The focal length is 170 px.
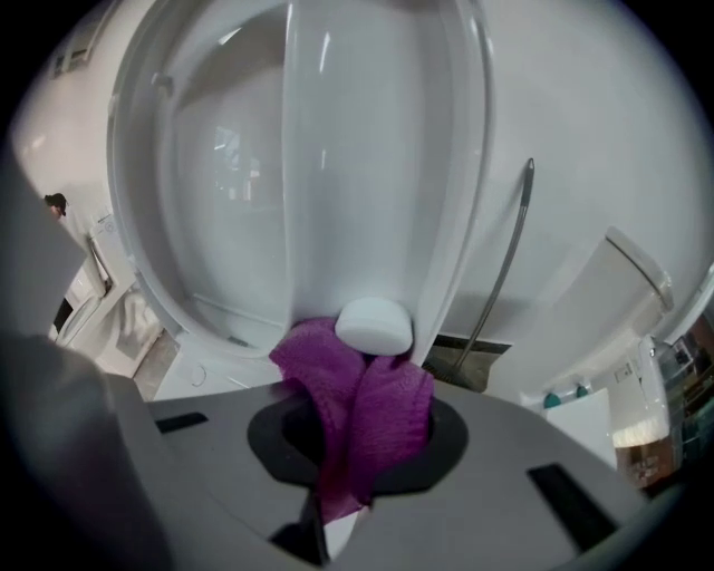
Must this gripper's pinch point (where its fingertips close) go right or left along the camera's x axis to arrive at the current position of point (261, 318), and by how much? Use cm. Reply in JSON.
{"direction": "left", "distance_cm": 14.4}

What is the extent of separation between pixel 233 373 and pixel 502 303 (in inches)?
31.26

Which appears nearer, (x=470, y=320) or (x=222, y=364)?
(x=222, y=364)

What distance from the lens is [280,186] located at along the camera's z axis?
128mm

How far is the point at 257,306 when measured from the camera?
0.223m

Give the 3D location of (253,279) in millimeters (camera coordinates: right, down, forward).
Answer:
(-137, -8, 196)

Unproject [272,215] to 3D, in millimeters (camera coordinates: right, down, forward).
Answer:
(-84, -68, 145)

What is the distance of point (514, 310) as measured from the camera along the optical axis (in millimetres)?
514

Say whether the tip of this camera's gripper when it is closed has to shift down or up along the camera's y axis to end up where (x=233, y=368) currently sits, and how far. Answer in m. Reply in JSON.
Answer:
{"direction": "down", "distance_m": 0.077}

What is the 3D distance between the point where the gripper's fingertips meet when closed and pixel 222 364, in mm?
250

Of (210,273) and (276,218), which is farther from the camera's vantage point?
(210,273)

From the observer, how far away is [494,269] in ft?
1.461

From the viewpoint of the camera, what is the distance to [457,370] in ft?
2.115

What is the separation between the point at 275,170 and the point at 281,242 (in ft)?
0.227

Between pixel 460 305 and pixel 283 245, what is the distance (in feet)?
2.042

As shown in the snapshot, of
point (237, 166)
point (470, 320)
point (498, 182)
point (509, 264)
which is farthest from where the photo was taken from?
point (470, 320)

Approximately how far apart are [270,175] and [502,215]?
52.1cm

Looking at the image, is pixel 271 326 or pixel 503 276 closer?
pixel 271 326

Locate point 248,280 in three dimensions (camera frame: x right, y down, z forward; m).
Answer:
(-0.148, -0.007, 0.199)

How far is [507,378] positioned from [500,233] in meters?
0.379

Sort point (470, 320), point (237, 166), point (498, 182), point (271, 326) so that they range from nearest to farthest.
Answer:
point (237, 166)
point (271, 326)
point (498, 182)
point (470, 320)

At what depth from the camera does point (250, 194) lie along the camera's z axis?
0.136 m

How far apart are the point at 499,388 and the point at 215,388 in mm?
587

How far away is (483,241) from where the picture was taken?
0.413 metres

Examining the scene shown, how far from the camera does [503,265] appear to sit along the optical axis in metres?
0.405

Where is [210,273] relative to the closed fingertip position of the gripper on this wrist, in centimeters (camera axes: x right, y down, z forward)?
(-22.2, -7.1, 10.2)

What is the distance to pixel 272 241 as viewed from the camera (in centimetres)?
16.1
